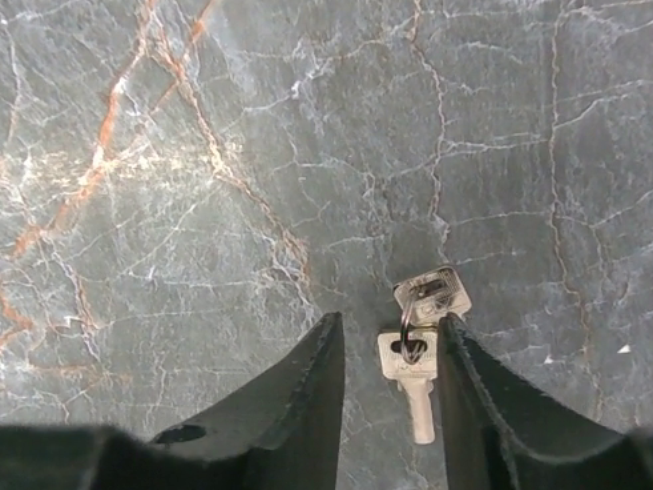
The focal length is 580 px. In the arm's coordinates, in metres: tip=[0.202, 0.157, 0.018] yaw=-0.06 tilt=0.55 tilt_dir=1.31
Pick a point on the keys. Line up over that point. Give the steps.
Keys: at (416, 352)
Where the gripper would land: (385, 302)
Offset right in the image ≈ 0.009 m
Offset up in the image ≈ -0.013 m
Image right, in the arm's axes = (cos(yaw), sin(yaw)) = (cos(-0.06), sin(-0.06)) = (0.998, -0.060)
Image up, in the arm's axes = (-sin(yaw), cos(yaw)) = (0.060, 0.998)
Move = offset right · image right + offset up · image up = 0.009 · (0.998, -0.060) + (-0.013) · (0.060, 0.998) = (0.008, -0.014) m
Target = tip + move = (0.202, 0.157) + (0.008, -0.014) = (0.210, 0.143) m
Distance to move = √(0.008² + (-0.014)²) = 0.016 m
Lined up before the move (within 0.02 m)? 0.016 < 0.02, so yes
